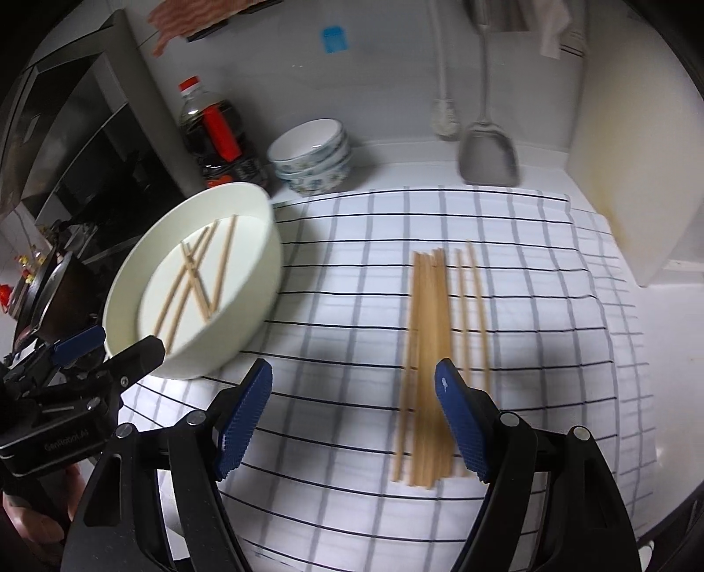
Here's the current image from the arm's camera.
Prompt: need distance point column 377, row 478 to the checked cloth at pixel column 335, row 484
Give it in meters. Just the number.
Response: 0.04

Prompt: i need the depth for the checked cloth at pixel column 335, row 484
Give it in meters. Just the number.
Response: 0.19

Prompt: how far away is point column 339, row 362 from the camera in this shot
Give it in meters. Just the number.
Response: 0.25

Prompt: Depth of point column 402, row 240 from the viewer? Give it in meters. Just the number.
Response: 0.32

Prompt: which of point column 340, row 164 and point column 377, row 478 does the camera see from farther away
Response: point column 340, row 164

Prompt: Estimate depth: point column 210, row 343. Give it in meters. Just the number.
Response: 0.22

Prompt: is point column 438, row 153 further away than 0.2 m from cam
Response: yes

